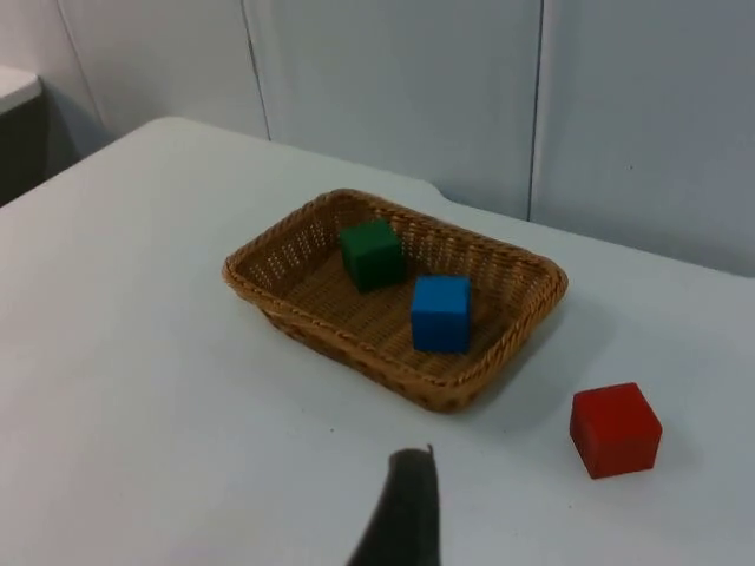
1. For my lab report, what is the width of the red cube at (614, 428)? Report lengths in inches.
About 2.6 in
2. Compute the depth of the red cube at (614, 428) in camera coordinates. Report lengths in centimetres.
About 53.1 cm
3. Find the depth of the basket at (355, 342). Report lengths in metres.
About 0.601 m
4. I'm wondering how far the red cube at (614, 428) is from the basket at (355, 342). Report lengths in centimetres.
About 21.2 cm
